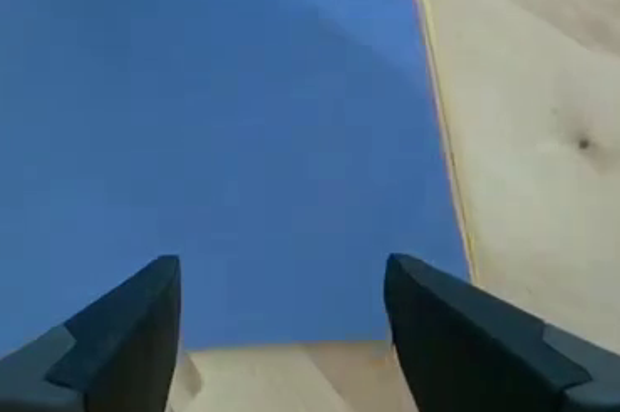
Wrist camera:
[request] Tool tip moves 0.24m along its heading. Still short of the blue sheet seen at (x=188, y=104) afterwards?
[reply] No.
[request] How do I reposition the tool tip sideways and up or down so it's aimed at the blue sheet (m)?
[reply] The lateral and vertical move bringing the gripper in line with the blue sheet is 0.034m to the left and 0.007m up.
